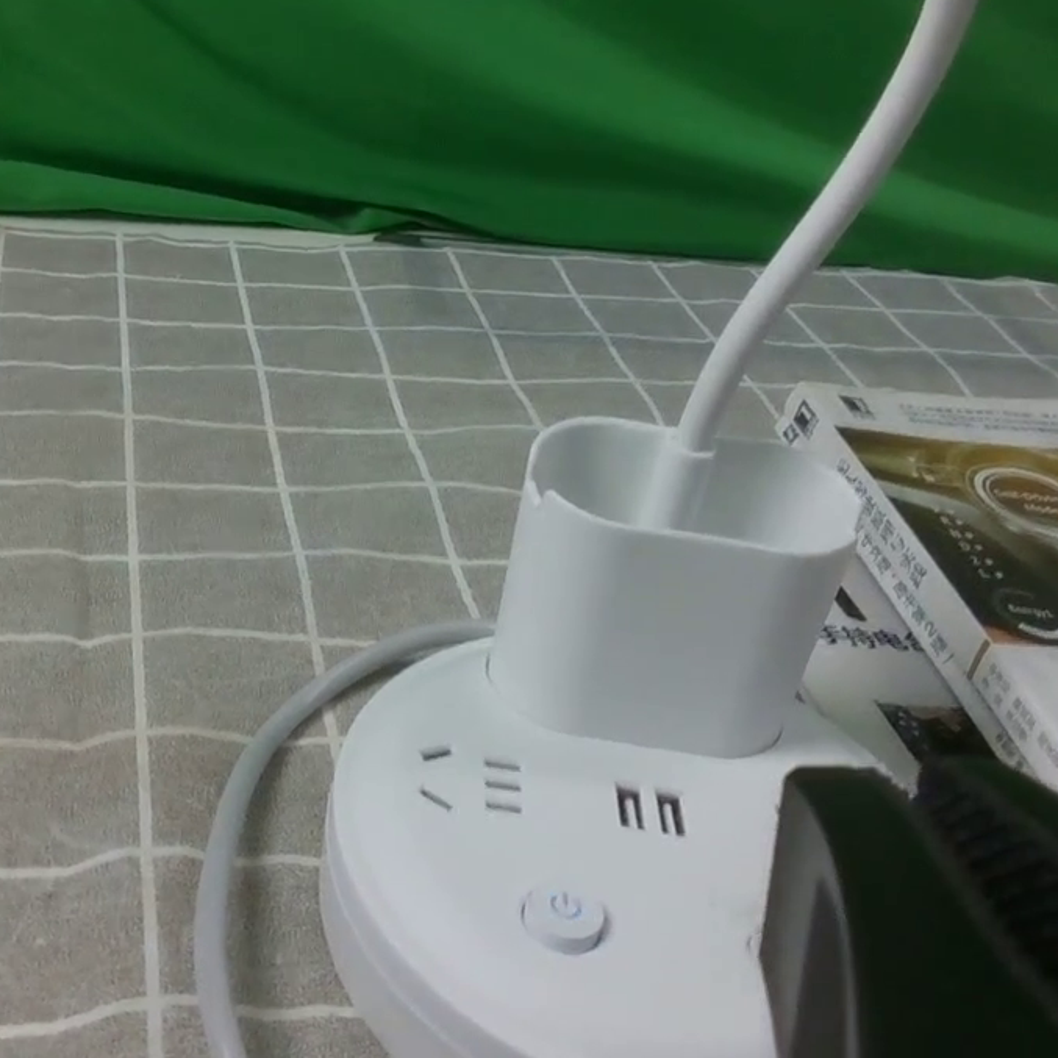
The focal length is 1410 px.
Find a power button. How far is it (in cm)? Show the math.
Position in the image: (564, 915)
Edge pixels: (525, 900), (600, 938)
Apparent size = sqrt((600 - 525)^2 + (938 - 900)^2) = 84 px
True size ≈ 1.6 cm
Distance = focal length * true size / apparent size = 1410 * 1.6 / 84 = 26.9 cm
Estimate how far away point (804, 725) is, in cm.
33.4
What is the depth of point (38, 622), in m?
0.38
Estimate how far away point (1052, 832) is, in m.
0.10
